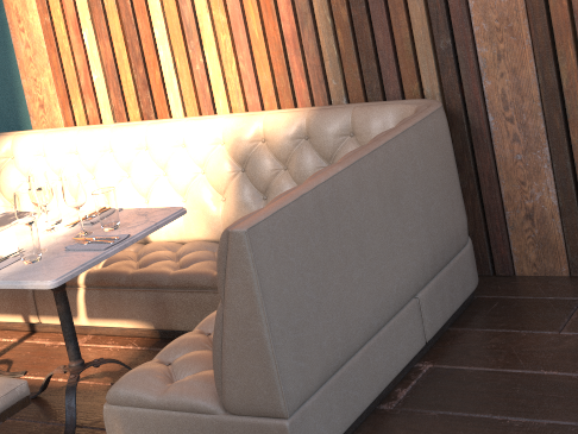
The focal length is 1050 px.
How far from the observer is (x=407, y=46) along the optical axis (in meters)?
4.60

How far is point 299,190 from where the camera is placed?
3.45m

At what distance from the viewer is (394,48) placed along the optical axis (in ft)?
15.3

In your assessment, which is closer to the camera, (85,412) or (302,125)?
(85,412)

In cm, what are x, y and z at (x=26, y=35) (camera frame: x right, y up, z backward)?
(-145, 100, -580)

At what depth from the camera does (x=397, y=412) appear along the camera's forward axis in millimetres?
3759

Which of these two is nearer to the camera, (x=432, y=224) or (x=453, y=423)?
(x=453, y=423)

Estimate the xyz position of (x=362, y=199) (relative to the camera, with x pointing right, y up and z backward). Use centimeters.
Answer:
(26, 6, -372)

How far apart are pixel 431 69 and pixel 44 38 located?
229cm

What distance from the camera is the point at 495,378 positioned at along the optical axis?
151 inches

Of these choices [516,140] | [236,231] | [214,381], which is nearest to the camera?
[236,231]

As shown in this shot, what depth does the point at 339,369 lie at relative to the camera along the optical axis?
3589 millimetres

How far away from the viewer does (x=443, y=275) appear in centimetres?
425

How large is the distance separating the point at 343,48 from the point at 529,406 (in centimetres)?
190

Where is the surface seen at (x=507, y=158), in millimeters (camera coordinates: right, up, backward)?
(948, 250, -4552)

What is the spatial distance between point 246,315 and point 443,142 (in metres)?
1.42

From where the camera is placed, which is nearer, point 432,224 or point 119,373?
point 432,224

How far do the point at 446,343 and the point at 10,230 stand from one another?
187cm

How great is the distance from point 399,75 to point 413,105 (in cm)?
27

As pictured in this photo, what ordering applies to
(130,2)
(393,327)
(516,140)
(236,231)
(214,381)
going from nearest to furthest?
(236,231) → (214,381) → (393,327) → (516,140) → (130,2)

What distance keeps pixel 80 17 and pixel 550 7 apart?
101 inches

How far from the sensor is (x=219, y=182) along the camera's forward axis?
16.6ft

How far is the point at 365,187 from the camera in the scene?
375cm
